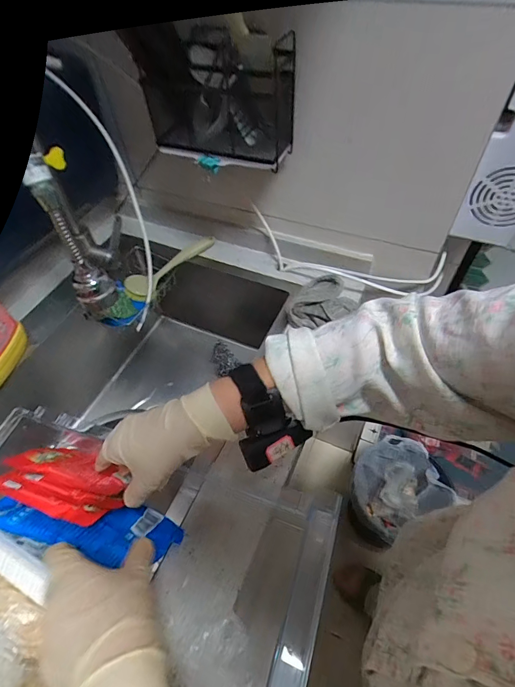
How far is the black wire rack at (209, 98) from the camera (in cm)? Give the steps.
Opposite edges: (140, 81), (295, 81)
Real span ≈ 22.1 cm
Span in the image = 295 − 140 = 155 px
Focal length ≈ 370 px
Distance from the camera = focal length × real span ÷ span in the image = 370 × 22.1 ÷ 155 = 52.8 cm
